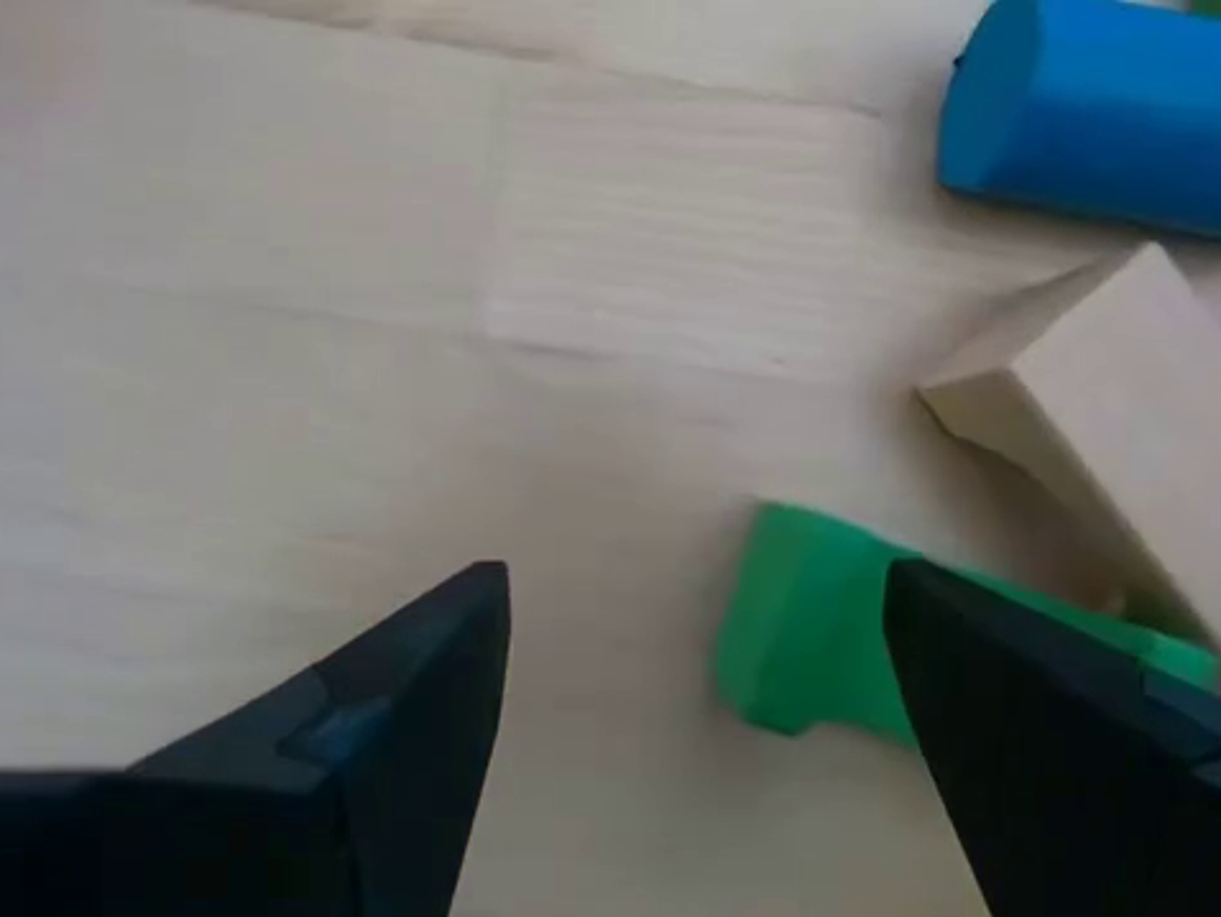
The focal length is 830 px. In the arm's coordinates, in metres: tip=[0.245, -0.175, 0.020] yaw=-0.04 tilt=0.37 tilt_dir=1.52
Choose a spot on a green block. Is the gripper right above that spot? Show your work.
Green block: at (803, 650)
Going straight down, the gripper lands at: (694, 567)
Offset right in the picture ≈ 0.014 m
Offset up in the picture ≈ -0.008 m
Picture right, in the arm's axes = (cos(yaw), sin(yaw)) = (cos(-0.04), sin(-0.04)) = (0.999, -0.040)
Picture up, in the arm's axes = (-sin(yaw), cos(yaw)) = (0.040, 0.999)
Move = offset right × picture right + offset up × picture up = 0.014 × (0.999, -0.040) + (-0.008) × (0.040, 0.999) = (0.014, -0.009) m
New position = tip + move = (0.245, -0.175) + (0.014, -0.009) = (0.259, -0.184) m
Distance to move = √(0.014² + (-0.009)²) = 0.017 m
Lined up (within 0.02 m)? 0.017 < 0.02, so yes
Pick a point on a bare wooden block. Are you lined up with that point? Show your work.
Bare wooden block: at (1160, 461)
Going straight down, the gripper lands at: (694, 567)
Offset right in the picture ≈ 0.062 m
Offset up in the picture ≈ 0.019 m
Picture right, in the arm's axes = (cos(yaw), sin(yaw)) = (cos(-0.04), sin(-0.04)) = (0.999, -0.040)
Picture up, in the arm's axes = (-sin(yaw), cos(yaw)) = (0.040, 0.999)
Move = offset right × picture right + offset up × picture up = 0.062 × (0.999, -0.040) + 0.019 × (0.040, 0.999) = (0.063, 0.017) m
New position = tip + move = (0.245, -0.175) + (0.063, 0.017) = (0.308, -0.158) m
Distance to move = √(0.063² + 0.017²) = 0.065 m
Lined up (within 0.02 m)? 0.065 ≥ 0.02, so no
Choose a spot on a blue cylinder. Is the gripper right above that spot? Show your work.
Blue cylinder: at (1201, 116)
Going straight down, the gripper lands at: (694, 567)
Offset right in the picture ≈ 0.070 m
Offset up in the picture ≈ 0.067 m
Picture right, in the arm's axes = (cos(yaw), sin(yaw)) = (cos(-0.04), sin(-0.04)) = (0.999, -0.040)
Picture up, in the arm's axes = (-sin(yaw), cos(yaw)) = (0.040, 0.999)
Move = offset right × picture right + offset up × picture up = 0.070 × (0.999, -0.040) + 0.067 × (0.040, 0.999) = (0.073, 0.064) m
New position = tip + move = (0.245, -0.175) + (0.073, 0.064) = (0.318, -0.111) m
Distance to move = √(0.073² + 0.064²) = 0.097 m
Lined up (within 0.02 m)? 0.097 ≥ 0.02, so no
